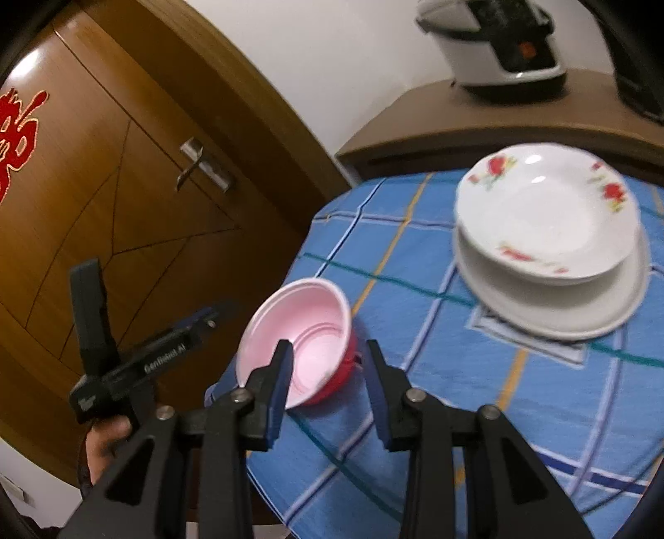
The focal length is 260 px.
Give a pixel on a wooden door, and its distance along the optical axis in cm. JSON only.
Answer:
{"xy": [145, 187], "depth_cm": 41.1}

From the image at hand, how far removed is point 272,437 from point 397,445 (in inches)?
1.54

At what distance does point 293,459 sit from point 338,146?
502 millimetres

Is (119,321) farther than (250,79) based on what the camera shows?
Yes

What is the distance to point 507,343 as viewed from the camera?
0.136 meters

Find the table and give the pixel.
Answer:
(540, 415)

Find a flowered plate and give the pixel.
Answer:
(544, 216)

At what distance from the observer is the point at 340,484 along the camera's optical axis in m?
0.138

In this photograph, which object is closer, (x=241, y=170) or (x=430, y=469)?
(x=430, y=469)

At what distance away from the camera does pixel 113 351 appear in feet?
0.417

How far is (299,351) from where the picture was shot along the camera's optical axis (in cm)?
23.4

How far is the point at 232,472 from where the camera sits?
0.046 meters

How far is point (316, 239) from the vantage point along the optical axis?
368mm

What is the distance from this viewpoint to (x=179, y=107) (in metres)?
0.406

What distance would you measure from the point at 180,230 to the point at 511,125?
611mm

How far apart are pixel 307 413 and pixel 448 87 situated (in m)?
0.654

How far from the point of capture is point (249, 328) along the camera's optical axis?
231 mm

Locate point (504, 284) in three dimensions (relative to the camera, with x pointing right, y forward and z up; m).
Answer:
(0.137, 0.158, -0.001)

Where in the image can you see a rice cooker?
(498, 46)

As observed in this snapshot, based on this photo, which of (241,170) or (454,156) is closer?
(454,156)

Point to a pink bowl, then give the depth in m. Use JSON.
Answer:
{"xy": [307, 332], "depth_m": 0.235}

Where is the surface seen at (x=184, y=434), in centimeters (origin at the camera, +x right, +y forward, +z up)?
(-4.5, 6.2, -4.9)
